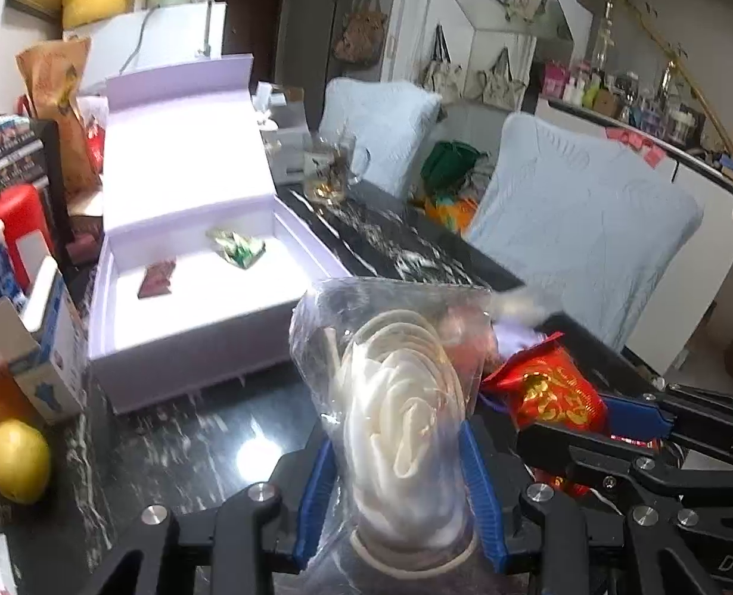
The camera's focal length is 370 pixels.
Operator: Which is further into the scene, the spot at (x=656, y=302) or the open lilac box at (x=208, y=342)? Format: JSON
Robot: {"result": "spot at (x=656, y=302)"}
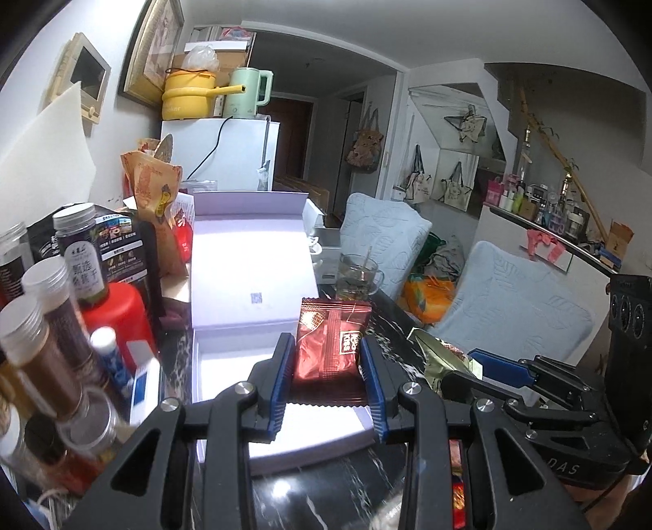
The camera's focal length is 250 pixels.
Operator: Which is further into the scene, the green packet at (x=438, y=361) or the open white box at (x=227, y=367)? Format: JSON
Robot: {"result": "open white box"}
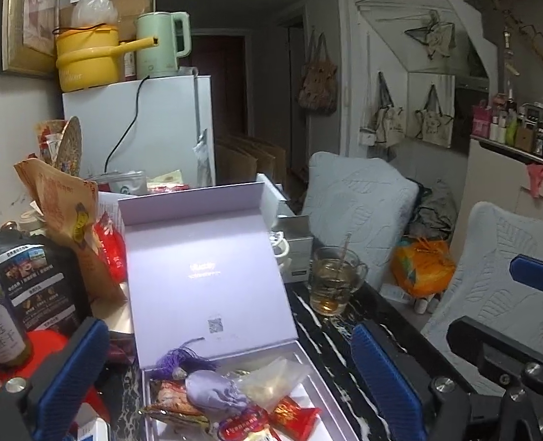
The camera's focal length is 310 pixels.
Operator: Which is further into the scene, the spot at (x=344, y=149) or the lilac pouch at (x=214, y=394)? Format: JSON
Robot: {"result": "spot at (x=344, y=149)"}
